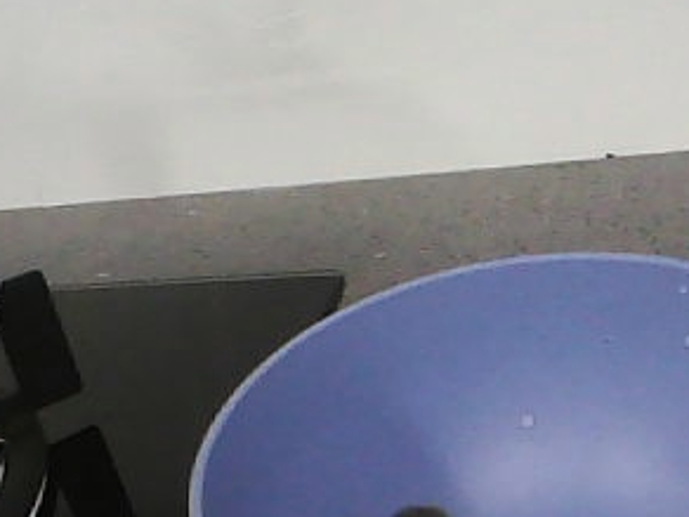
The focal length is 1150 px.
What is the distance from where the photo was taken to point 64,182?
24.41 inches

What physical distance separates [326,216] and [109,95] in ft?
0.45

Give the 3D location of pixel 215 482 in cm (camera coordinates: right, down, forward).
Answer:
(-2.9, 5.0, 25.7)

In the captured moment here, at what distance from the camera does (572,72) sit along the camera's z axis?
53.5 cm

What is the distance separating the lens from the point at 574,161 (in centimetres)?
53.3

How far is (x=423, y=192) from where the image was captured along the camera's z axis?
1.766 feet

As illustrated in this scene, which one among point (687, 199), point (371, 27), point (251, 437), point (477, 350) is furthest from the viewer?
point (371, 27)

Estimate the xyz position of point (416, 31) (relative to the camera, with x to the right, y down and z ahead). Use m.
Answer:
(0.034, -0.106, 0.540)

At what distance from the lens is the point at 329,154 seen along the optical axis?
58.1 centimetres

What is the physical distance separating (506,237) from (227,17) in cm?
17.9

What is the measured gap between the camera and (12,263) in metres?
0.56

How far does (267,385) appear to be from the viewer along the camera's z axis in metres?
0.29

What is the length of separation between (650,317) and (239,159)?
32.8 cm

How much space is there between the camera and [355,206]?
53.8 centimetres

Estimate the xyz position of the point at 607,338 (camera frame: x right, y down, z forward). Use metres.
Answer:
(0.071, 0.022, 0.308)

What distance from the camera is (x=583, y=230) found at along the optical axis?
0.47m

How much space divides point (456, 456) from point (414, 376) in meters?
0.03

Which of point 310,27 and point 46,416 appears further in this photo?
point 310,27

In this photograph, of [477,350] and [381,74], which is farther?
[381,74]

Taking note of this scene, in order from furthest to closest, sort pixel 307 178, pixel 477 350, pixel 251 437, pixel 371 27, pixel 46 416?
pixel 307 178 > pixel 371 27 > pixel 46 416 > pixel 477 350 > pixel 251 437

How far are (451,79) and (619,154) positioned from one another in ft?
0.29

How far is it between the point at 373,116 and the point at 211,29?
88 millimetres
